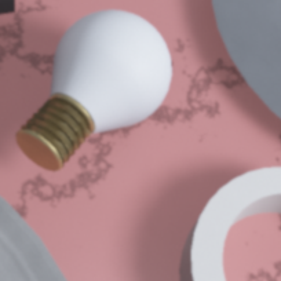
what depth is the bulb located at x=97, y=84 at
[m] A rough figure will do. About 0.29 meters.
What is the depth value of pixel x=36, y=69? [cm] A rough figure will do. About 35 centimeters.
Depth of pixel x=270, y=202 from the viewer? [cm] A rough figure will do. About 32 centimeters.
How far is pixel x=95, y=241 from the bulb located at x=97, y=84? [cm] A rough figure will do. About 7 centimeters.
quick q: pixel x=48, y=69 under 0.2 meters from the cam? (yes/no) No.
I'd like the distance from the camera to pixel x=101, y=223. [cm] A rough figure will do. About 31 centimeters.
